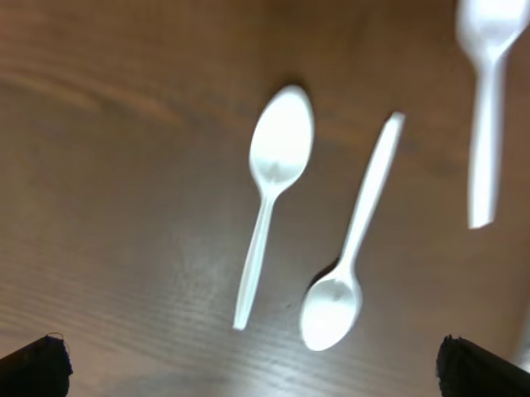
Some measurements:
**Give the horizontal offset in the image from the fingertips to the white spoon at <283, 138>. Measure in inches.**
Right 0.9 in

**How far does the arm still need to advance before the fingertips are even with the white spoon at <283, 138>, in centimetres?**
About 17.9 cm

